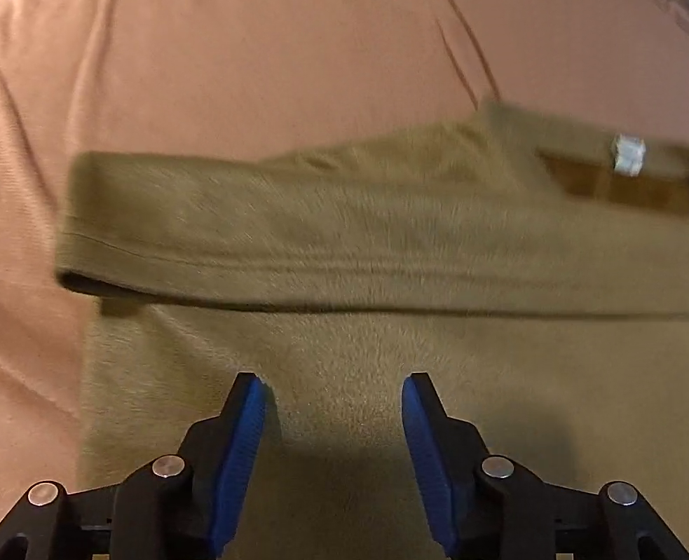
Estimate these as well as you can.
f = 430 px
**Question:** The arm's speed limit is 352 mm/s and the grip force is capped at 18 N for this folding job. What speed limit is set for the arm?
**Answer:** 352 mm/s

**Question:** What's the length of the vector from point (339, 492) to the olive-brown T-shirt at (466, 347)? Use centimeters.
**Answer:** Roughly 7cm

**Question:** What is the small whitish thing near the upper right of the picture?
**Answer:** It looks like a label inside the garment's neckline.

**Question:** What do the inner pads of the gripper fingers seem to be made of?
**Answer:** They look like blue rubber or soft plastic.

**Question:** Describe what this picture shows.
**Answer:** A gripper with two black, blue-padded fingers is over an olive-brown garment with one sleeve folded across it, lying on a pinkish-tan cloth.

